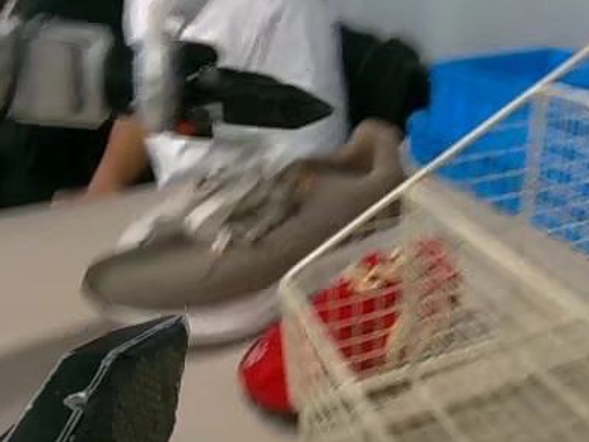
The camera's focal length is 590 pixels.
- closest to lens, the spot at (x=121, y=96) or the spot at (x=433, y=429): spot at (x=433, y=429)
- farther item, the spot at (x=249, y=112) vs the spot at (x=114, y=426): spot at (x=249, y=112)
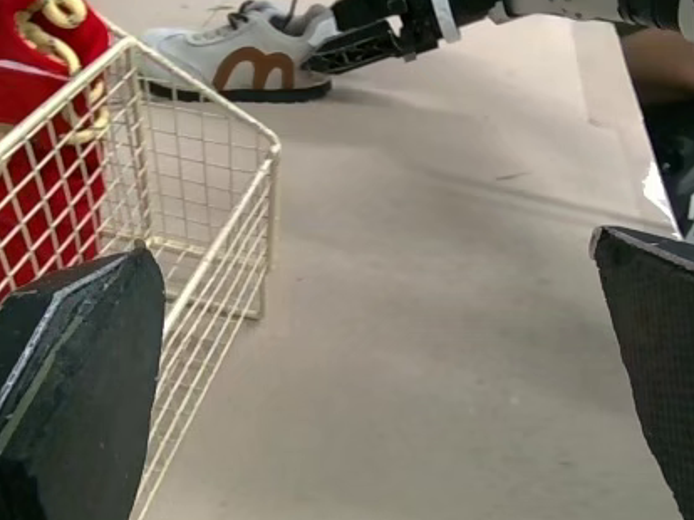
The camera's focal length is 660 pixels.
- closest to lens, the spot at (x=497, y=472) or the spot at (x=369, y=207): spot at (x=497, y=472)
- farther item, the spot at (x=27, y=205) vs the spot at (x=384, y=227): spot at (x=384, y=227)
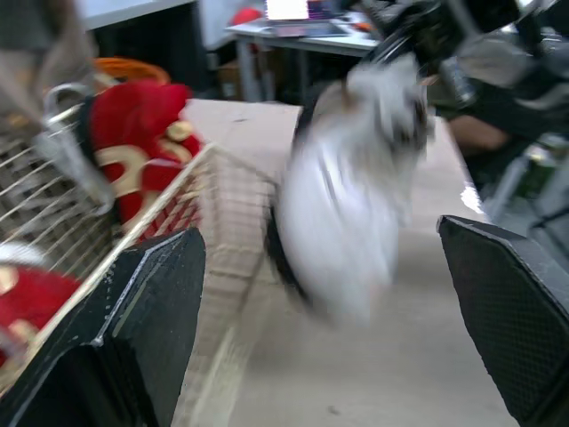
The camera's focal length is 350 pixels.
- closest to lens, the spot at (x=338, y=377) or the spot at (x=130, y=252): spot at (x=130, y=252)
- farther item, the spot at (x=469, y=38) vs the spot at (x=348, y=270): spot at (x=469, y=38)
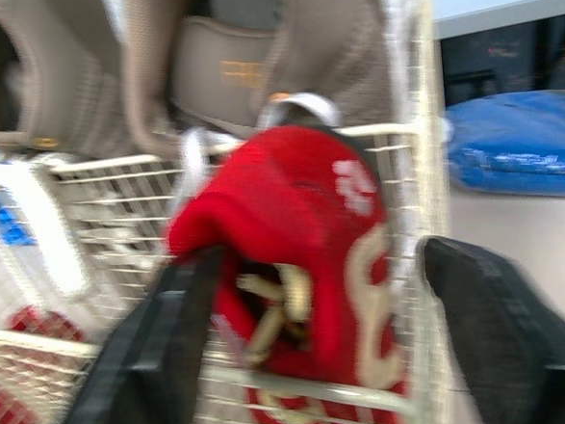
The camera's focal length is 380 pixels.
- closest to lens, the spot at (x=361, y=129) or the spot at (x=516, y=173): spot at (x=361, y=129)
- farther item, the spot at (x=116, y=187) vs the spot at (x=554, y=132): spot at (x=554, y=132)
